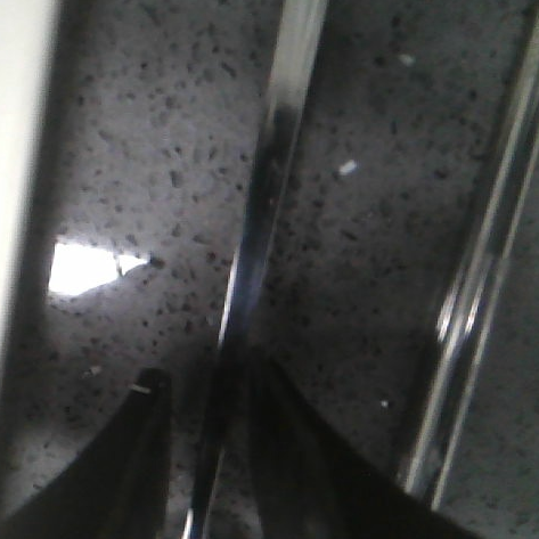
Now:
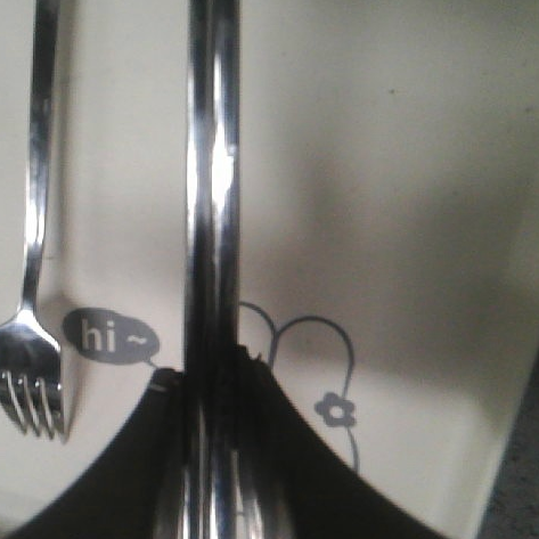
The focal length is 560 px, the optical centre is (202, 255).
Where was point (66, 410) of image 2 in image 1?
out of view
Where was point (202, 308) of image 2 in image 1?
moved
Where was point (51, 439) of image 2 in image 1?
out of view
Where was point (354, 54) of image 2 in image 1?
out of view
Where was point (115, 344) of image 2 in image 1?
out of view
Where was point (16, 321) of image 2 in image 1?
out of view
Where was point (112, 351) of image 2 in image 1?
out of view
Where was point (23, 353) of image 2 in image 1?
out of view
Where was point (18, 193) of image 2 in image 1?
out of view
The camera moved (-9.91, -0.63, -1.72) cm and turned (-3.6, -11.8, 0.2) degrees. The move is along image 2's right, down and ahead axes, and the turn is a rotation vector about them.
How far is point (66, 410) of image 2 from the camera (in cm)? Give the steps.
Match in image 1: out of view, so can't triangulate
Depth ~ 18.7 cm
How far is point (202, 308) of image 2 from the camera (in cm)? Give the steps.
Match in image 1: it moved, so can't triangulate
Depth ~ 11.6 cm
